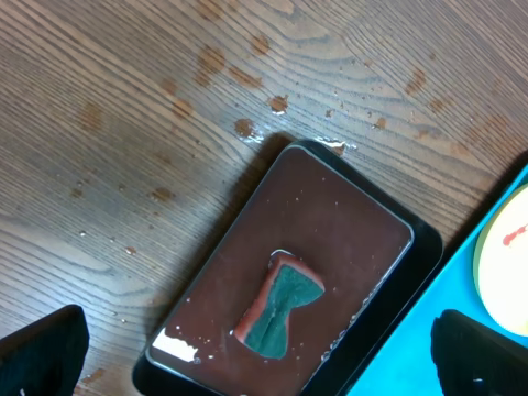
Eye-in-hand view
Q1. On the screen, to get to the green-and-rust sponge at (293, 286), which vertical direction does the turquoise tray at (399, 373) need to take?
A1. Up.

Q2. Say left or right: where is the gripper relative to the green-and-rust sponge at (293, 286) in the picture?
A2. Left.

Q3. Give the horizontal direction the turquoise tray at (399, 373) has to move in to be centred in the image.
A3. Left.

Q4. If the gripper were moved 400 millimetres forward, would its fingertips stop short of the turquoise tray at (399, 373)? Yes or no?
A4. No.

